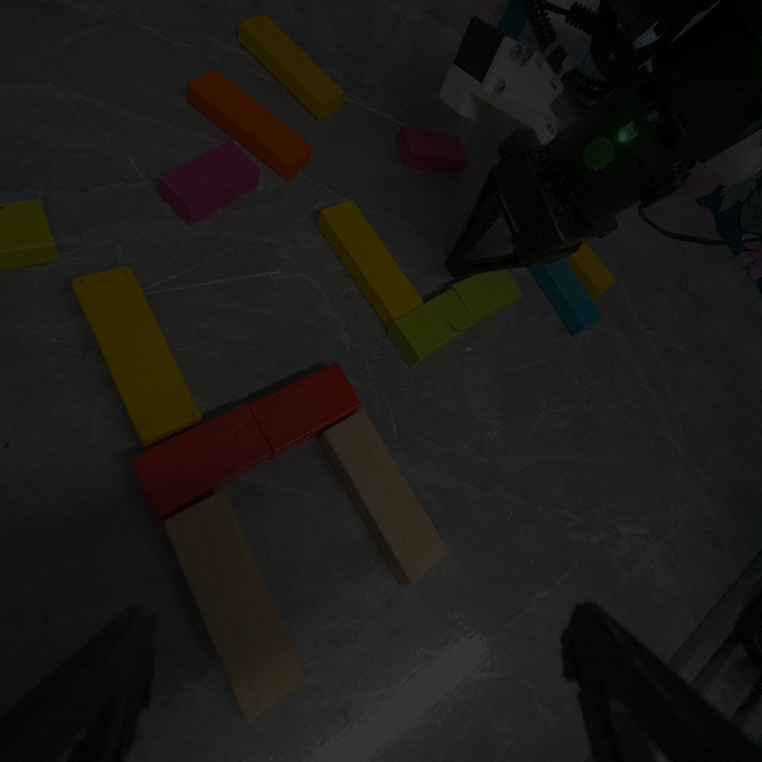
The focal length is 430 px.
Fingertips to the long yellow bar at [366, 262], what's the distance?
23.8 cm
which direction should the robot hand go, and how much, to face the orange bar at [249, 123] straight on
Left by 8.6 cm, then up by 10.6 cm
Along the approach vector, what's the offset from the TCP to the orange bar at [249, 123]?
28.8 cm
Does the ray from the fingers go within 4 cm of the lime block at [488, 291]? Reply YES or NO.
NO
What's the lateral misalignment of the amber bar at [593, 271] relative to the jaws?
Right by 20.1 cm
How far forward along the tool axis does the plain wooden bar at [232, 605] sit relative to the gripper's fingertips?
6.8 cm
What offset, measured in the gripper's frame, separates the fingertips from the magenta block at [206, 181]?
Left by 10.5 cm, then up by 7.3 cm, then forward by 23.5 cm
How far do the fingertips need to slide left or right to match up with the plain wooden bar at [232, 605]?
Left by 6.3 cm
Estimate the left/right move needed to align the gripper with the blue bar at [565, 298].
Right by 16.4 cm
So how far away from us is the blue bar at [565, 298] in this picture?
35.7 cm
